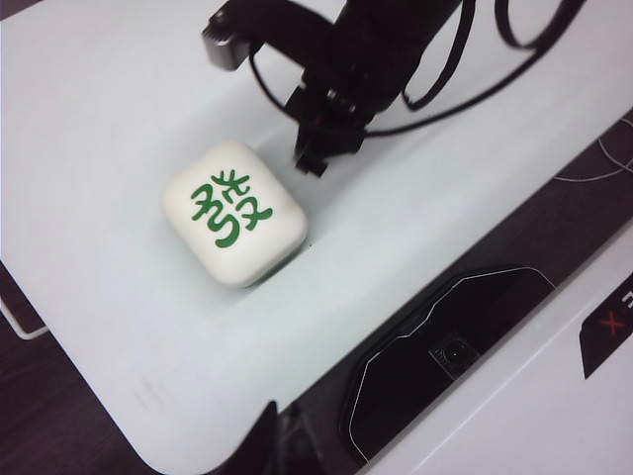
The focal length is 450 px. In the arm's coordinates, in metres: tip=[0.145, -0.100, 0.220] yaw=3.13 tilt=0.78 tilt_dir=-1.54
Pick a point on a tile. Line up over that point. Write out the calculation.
Tile: at (234, 212)
Spot straight below the gripper: (325, 378)
Gap right in the image ≈ -0.071 m
Gap up in the image ≈ 0.125 m
Image right, in the arm's axes = (cos(yaw), sin(yaw)) = (cos(3.13), sin(3.13)) = (-1.000, 0.012)
Image up, in the arm's axes = (-sin(yaw), cos(yaw)) = (-0.012, -1.000)
Move = gap right * image right + gap up * image up = -0.071 * (-1.000, 0.012) + 0.125 * (-0.012, -1.000) = (0.069, -0.126) m
Target = tip + move = (0.145, -0.100) + (0.069, -0.126) = (0.214, -0.226) m
Distance to move = sqrt(0.069^2 + (-0.126)^2) = 0.144 m
Lined up before moving (within 0.02 m)? 0.144 >= 0.02, so no
